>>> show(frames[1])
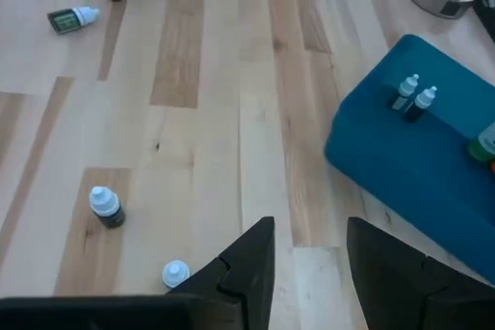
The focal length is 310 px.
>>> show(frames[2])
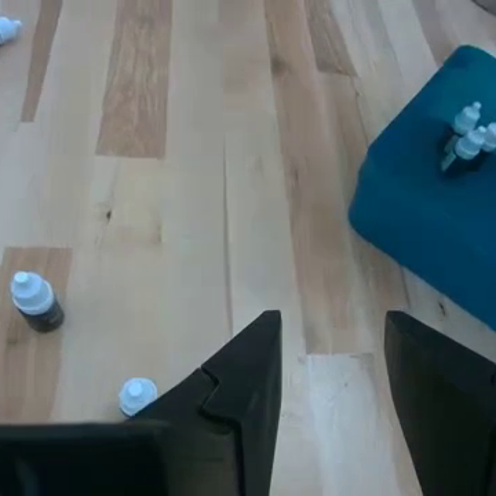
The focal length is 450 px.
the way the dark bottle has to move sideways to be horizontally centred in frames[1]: right.
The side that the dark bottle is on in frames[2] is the left.
